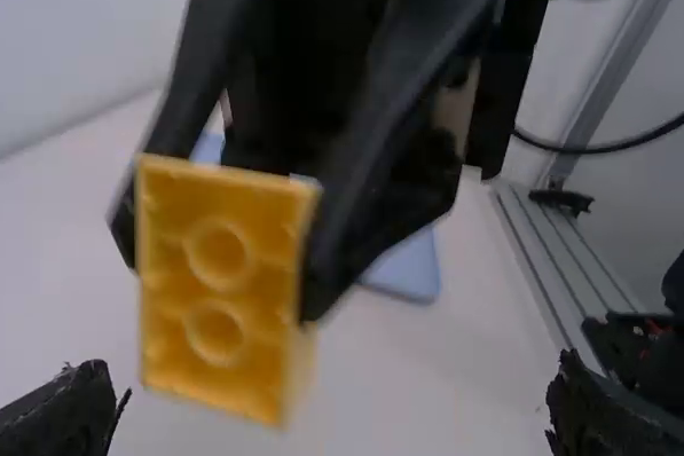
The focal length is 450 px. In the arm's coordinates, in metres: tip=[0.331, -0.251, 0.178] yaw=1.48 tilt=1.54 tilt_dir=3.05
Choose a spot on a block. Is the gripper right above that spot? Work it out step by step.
Block: pixel (227, 346)
Where the gripper would land: (329, 387)
Error right in the image ≈ -0.021 m
Error up in the image ≈ -0.009 m, ignoring height (the point only appears above the landing spot because of the viewpoint)
Image right, in the arm's axes = (cos(yaw), sin(yaw)) = (cos(1.48), sin(1.48)) = (0.091, 0.996)
Image up, in the arm's axes = (-sin(yaw), cos(yaw)) = (-0.996, 0.091)
Move = error right × image right + error up × image up = -0.021 × (0.091, 0.996) + (-0.009) × (-0.996, 0.091) = (0.007, -0.022) m
Goal = tip + move = (0.331, -0.251) + (0.007, -0.022) = (0.338, -0.273) m
Length of the move = √(0.007² + (-0.022)²) = 0.023 m
Lined up (within 0.02 m)? 0.023 ≥ 0.02, so no
